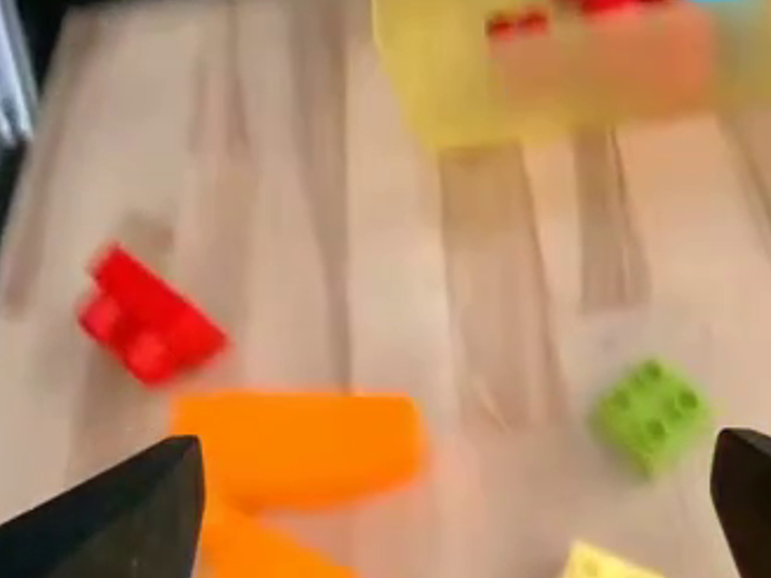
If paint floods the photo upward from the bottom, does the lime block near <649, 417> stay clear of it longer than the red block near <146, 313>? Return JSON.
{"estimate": "no"}

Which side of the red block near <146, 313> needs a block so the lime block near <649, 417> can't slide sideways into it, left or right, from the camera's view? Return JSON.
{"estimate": "right"}

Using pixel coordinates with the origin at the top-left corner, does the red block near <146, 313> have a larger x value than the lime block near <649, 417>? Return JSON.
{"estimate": "no"}

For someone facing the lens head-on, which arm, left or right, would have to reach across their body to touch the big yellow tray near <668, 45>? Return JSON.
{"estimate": "right"}

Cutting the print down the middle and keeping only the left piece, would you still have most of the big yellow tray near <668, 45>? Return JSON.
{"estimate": "no"}

